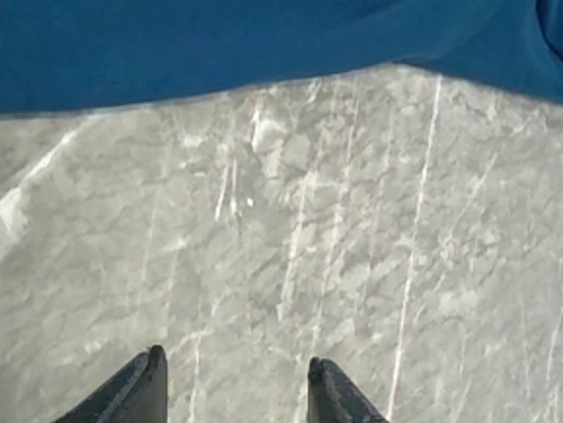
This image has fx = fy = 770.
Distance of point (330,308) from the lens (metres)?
0.402 m
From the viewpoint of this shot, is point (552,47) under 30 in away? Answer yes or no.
yes
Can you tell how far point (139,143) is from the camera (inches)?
12.3 in
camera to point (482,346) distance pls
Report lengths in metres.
0.522 m
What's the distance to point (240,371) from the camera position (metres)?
0.352 m
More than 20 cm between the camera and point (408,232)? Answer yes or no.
yes
